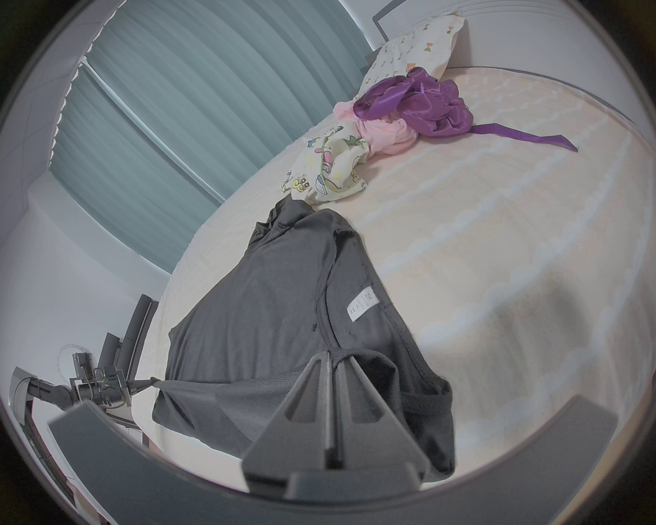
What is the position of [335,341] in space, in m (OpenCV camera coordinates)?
(0.007, 0.073, 0.157)

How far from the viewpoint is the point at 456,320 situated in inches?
4.41

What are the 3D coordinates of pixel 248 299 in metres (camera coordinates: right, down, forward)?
(-0.126, 0.059, 0.265)

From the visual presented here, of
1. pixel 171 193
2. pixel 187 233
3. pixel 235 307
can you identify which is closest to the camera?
pixel 235 307

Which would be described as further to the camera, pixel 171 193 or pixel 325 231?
pixel 171 193

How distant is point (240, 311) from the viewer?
262mm

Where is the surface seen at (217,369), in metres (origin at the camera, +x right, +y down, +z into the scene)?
(-0.167, 0.162, 0.217)

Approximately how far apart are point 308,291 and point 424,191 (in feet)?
0.619

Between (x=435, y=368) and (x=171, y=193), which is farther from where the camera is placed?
(x=171, y=193)

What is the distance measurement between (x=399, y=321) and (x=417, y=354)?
31mm

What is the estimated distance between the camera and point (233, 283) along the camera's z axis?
1.066 ft

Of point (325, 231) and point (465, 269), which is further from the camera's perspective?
point (325, 231)

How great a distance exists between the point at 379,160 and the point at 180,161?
176.9 cm

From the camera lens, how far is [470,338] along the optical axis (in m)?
0.099

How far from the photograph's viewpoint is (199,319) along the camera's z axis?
0.343 m

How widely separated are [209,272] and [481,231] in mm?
619

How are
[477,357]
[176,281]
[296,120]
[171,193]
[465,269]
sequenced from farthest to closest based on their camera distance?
[171,193] → [296,120] → [176,281] → [465,269] → [477,357]

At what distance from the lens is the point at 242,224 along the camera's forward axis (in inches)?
21.07

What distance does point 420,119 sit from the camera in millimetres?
208

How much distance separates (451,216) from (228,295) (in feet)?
1.215

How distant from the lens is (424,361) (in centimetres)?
11.0

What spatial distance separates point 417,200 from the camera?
19.4cm

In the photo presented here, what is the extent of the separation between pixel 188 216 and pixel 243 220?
1.576 m
